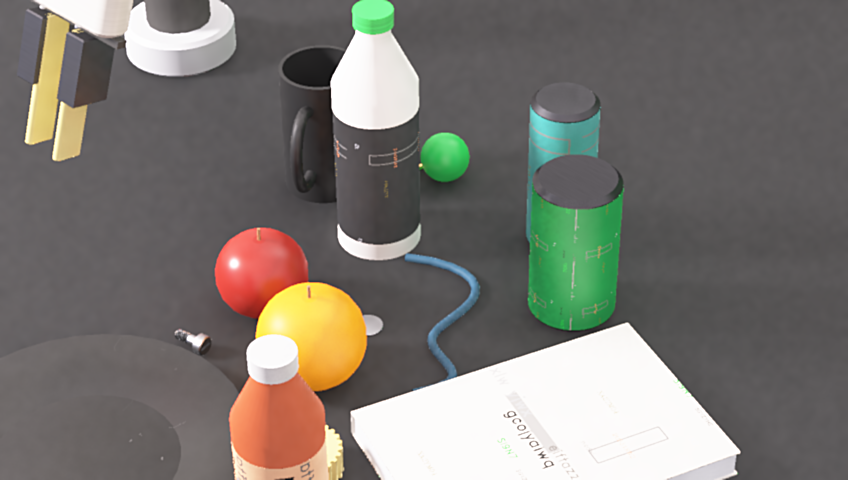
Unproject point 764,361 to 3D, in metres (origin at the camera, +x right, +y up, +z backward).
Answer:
(0.251, -0.089, -1.334)

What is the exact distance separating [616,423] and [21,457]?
0.41 metres

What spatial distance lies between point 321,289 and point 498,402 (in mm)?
149

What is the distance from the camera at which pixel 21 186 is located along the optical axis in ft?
4.98

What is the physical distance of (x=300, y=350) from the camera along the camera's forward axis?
1.27m

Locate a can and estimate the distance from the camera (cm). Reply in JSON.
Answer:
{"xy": [574, 242], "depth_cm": 130.6}

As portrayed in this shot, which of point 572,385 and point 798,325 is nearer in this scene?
point 572,385

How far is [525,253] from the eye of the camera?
1439 mm

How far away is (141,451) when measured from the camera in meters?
1.26

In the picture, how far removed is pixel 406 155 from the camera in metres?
1.39

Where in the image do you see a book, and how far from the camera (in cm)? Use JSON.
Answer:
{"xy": [551, 421], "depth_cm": 125.4}

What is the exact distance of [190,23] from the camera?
1641 mm

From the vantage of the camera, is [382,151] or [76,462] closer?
[76,462]

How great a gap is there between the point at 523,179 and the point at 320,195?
0.17 metres

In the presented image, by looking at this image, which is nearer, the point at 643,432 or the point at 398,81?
the point at 643,432

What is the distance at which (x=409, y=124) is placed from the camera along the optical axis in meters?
1.37

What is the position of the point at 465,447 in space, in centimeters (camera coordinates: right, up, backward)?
(2.8, -14.1, -123.5)

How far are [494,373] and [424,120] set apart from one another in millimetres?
362

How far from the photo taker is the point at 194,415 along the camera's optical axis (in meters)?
1.28
